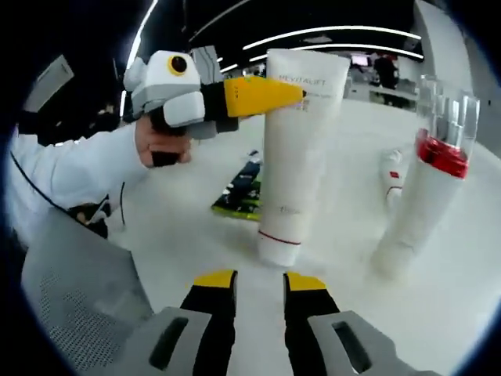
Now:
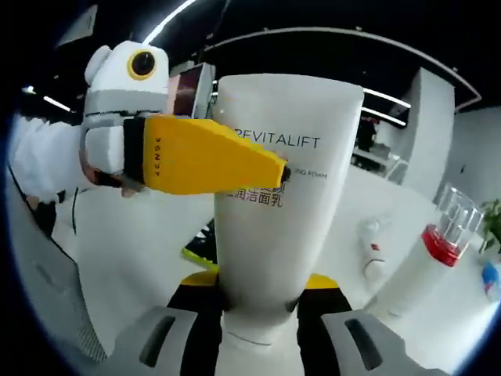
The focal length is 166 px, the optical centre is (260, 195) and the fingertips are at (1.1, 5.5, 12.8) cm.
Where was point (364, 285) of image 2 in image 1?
[386, 215]
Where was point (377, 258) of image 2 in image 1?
[396, 185]
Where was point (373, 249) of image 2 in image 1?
[392, 177]
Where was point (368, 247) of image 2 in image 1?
[387, 175]
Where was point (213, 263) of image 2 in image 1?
[236, 211]
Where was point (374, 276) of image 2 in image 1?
[394, 204]
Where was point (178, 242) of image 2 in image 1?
[208, 202]
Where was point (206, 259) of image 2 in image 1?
[232, 210]
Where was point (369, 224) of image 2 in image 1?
[389, 155]
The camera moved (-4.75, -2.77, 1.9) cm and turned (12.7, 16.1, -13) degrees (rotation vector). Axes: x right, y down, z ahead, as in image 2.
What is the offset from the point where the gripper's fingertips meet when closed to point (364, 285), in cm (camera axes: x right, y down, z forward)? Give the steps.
Match in image 1: (386, 215)
Lens distortion: too large to triangulate
Depth by eye ≈ 17.2 cm
Right of the camera ≈ 14.5 cm
Down from the camera ≈ 12.6 cm
Offset = (right, down, depth) - fingertips = (14.5, 12.6, 17.2) - (1.1, 5.5, 12.8) = (13.4, 7.1, 4.4) cm
Between the fingers? no
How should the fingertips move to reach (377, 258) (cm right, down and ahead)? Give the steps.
Match in image 1: (396, 185)
Lens distortion: large, but it mostly cancels out here
Without the rotation = (396, 185) rotated by (-12.7, -16.1, 13) degrees = (329, 243)
Parallax in x = 329 - 377 = -48 px
Pixels from centre = 329 - 260 = 69 px
Depth = (focal length · move right - pixels from centre · move ahead) / parallax = (166 · (-4.75) - 69 · 1.9) / (-48) = (-788.5 - 131.1) / (-48) = -919.6 / (-48) = 19.2 cm
Right of the camera ≈ 17.9 cm
Down from the camera ≈ 9.5 cm
Offset = (right, down, depth) - fingertips = (17.9, 9.5, 19.2) - (1.1, 5.5, 12.8) = (16.8, 4.0, 6.4) cm
Between the fingers? no
